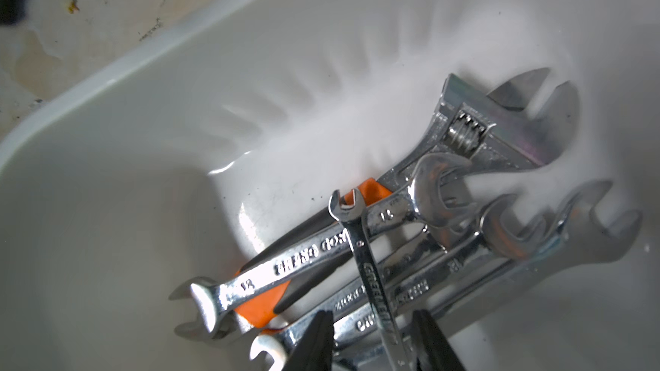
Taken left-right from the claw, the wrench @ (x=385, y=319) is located 0.009 metres right.
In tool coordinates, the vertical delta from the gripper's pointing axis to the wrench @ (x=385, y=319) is 0.009 metres up.
